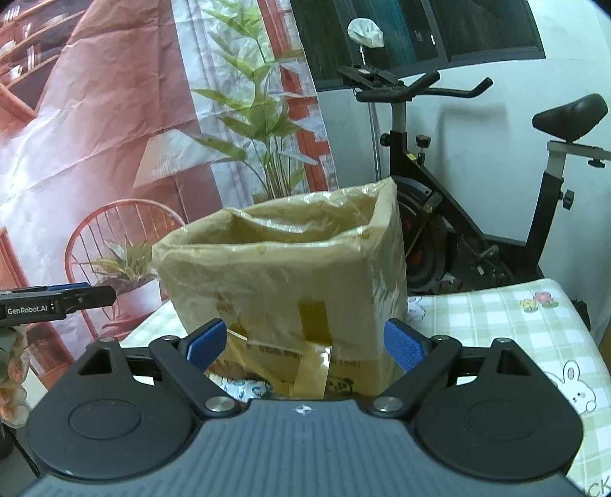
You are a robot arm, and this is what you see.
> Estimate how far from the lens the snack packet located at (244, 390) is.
~326mm
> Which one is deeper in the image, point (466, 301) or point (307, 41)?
point (307, 41)
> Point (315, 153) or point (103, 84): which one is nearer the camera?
point (103, 84)
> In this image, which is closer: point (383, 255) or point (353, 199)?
point (383, 255)
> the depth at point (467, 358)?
~78mm
